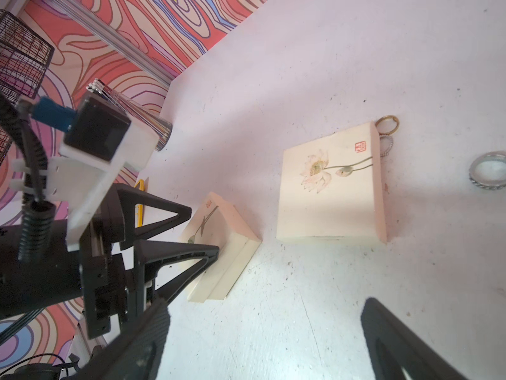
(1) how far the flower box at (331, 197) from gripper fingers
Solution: approx. 4.3 in
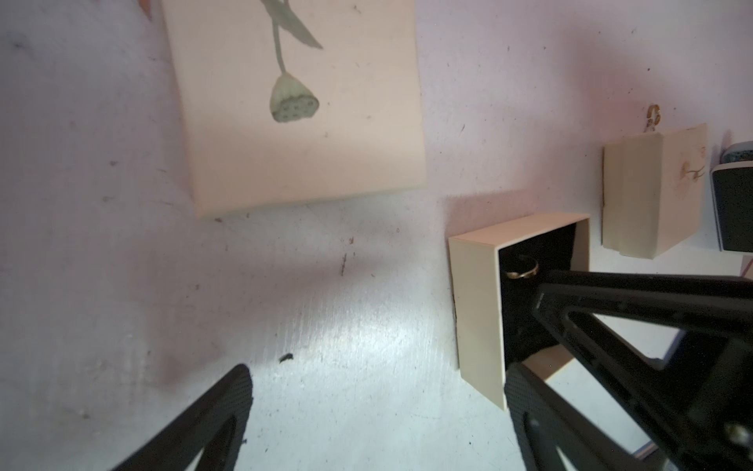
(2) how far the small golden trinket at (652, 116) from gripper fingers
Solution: approx. 13.4 in
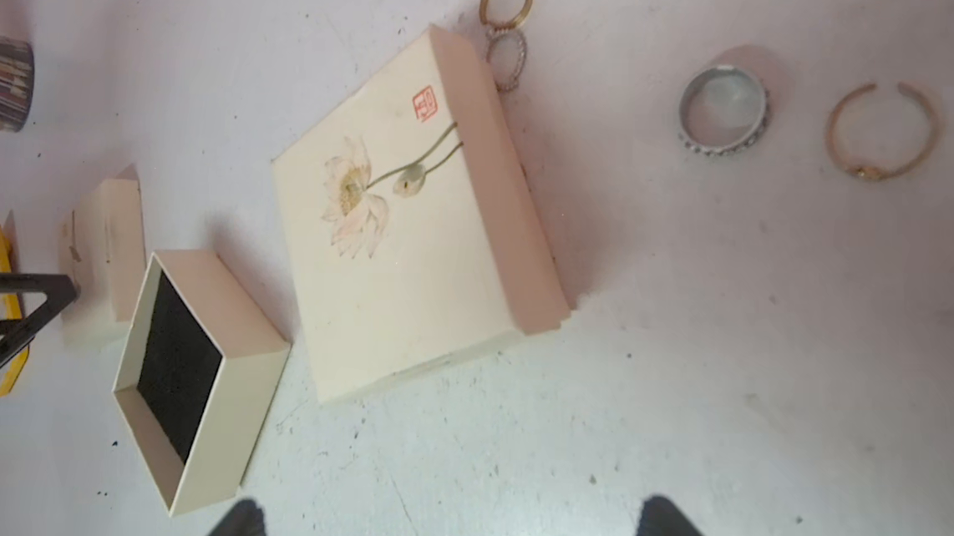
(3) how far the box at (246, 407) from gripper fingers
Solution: approx. 7.6 in
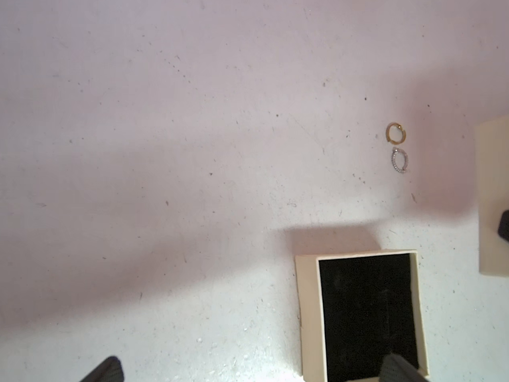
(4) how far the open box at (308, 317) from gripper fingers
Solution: approx. 3.8 in
